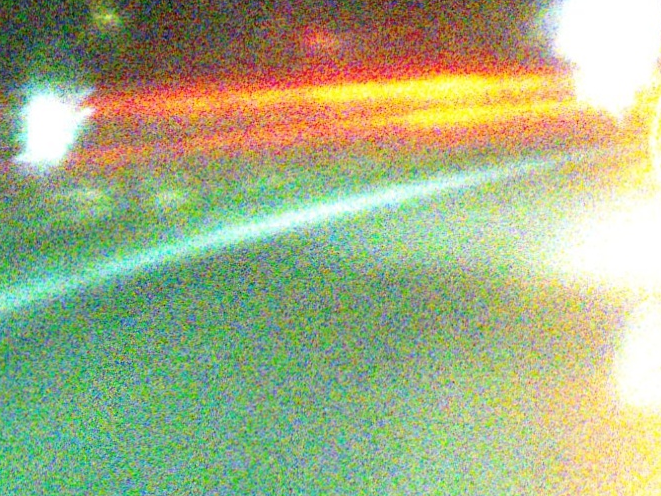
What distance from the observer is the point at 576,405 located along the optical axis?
15.2m

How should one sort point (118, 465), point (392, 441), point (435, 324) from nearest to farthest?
point (118, 465) < point (392, 441) < point (435, 324)

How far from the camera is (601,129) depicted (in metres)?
61.8

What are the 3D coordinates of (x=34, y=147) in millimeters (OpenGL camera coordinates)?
(-2284, 770, -26477)

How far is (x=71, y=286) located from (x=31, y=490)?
32.6ft

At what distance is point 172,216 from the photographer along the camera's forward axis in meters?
27.5

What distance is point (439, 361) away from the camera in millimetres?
16371

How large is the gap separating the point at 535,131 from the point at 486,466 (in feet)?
162

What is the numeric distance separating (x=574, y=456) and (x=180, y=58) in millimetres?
36350

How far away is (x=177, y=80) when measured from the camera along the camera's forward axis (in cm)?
4908

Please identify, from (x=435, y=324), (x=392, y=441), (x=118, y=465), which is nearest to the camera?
(x=118, y=465)

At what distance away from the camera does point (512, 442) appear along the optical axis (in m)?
13.4

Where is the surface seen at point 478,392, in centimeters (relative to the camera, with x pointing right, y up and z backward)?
(66, -63, -1523)

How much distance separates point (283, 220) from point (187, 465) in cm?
1723

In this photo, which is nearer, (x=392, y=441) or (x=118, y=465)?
(x=118, y=465)

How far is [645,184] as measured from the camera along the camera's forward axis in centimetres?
6205

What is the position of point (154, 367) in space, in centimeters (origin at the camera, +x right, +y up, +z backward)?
(-82, -55, -1607)

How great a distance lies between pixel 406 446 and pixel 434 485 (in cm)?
91

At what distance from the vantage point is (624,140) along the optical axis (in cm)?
6187

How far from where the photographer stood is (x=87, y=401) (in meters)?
14.9

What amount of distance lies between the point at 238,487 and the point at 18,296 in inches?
331
